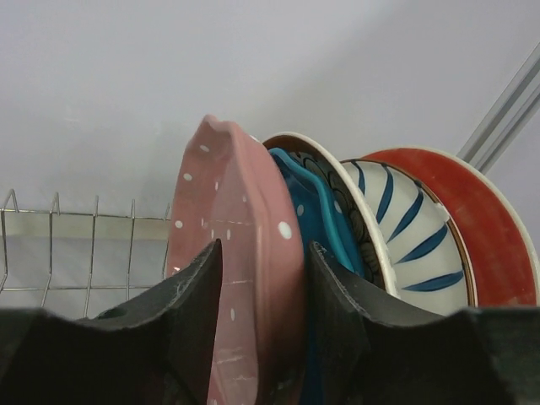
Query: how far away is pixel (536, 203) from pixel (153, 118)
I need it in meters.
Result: They're about 0.410 m apart.
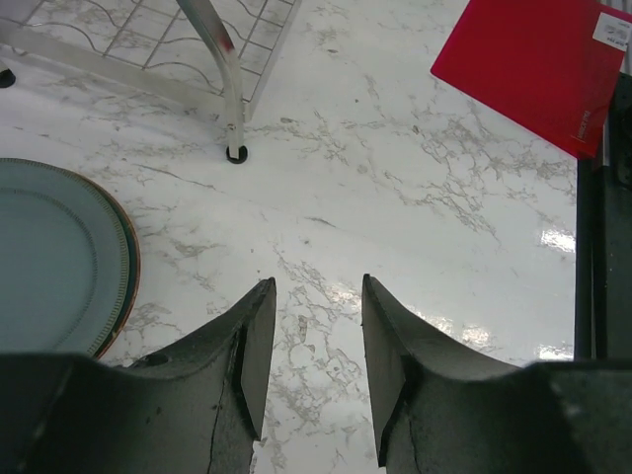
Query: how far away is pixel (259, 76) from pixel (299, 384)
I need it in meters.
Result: They're about 0.356 m apart.
